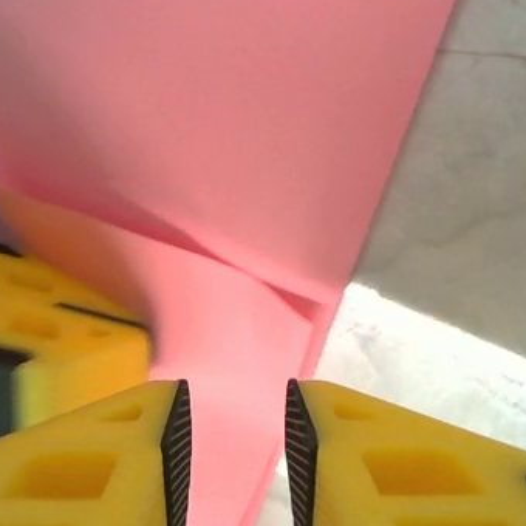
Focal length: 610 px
On the wrist cam picture, the folded paper at (x=235, y=40) is away from where the fingers aim, vertically, by 4.7 centimeters up.
The gripper's remaining advance to be level with the folded paper at (x=235, y=40) is 4.2 centimeters.
